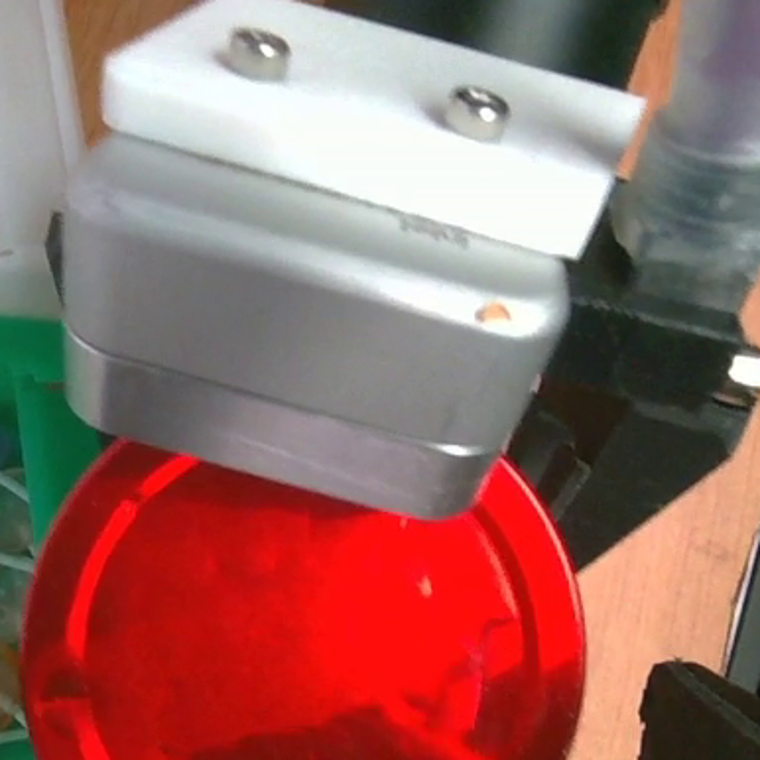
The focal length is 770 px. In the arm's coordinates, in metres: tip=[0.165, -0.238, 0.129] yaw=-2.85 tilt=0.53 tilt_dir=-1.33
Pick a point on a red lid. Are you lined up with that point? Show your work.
Red lid: pixel (298, 694)
Going straight down, the gripper lands at: (315, 710)
Error right in the picture ≈ -0.002 m
Error up in the picture ≈ 0.004 m
Picture right, in the arm's axes = (cos(yaw), sin(yaw)) = (cos(-2.85), sin(-2.85)) = (-0.958, -0.287)
Picture up, in the arm's axes = (-sin(yaw), cos(yaw)) = (0.287, -0.958)
Move = error right × picture right + error up × picture up = -0.002 × (-0.958, -0.287) + 0.004 × (0.287, -0.958) = (0.003, -0.003) m
Target = tip + move = (0.165, -0.238) + (0.003, -0.003) = (0.168, -0.241) m
Length of the move = √(0.003² + (-0.003)²) = 0.004 m
Lined up (within 0.02 m)? 0.004 < 0.02, so yes
